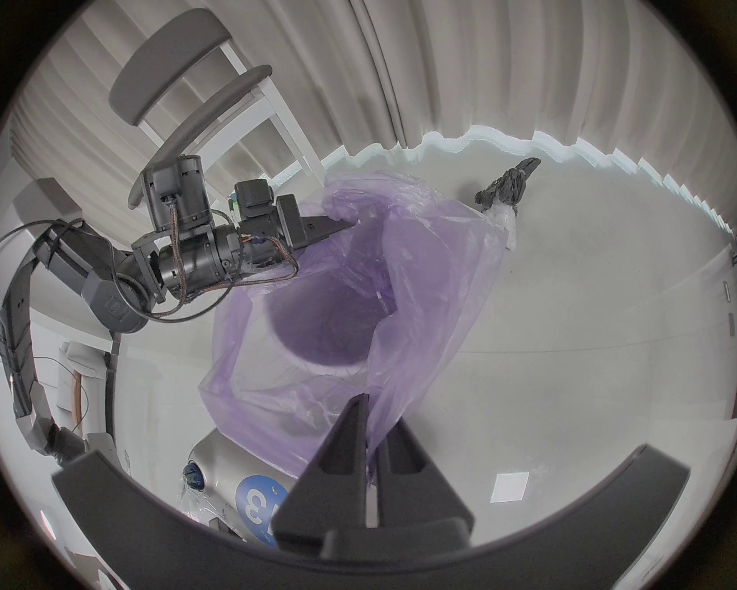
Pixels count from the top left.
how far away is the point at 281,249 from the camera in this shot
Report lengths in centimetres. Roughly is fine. Roughly 20 cm.
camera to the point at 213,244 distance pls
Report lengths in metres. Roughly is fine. Maybe 0.17 m.
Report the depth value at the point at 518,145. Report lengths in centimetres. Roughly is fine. Somewhere near 48 cm.
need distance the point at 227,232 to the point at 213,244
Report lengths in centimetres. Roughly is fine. 2 cm
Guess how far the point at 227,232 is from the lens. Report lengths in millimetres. Roughly 180 mm.
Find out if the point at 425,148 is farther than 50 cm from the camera yep
